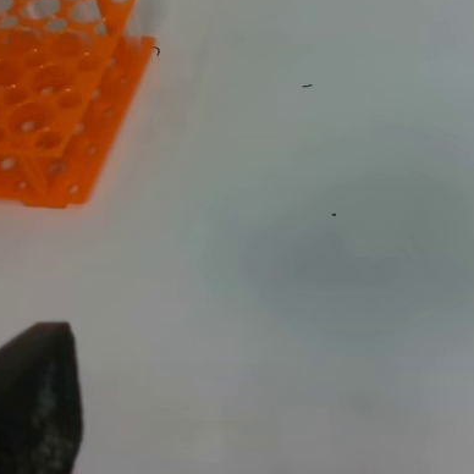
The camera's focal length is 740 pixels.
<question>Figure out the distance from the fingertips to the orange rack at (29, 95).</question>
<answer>Approximately 400 mm</answer>
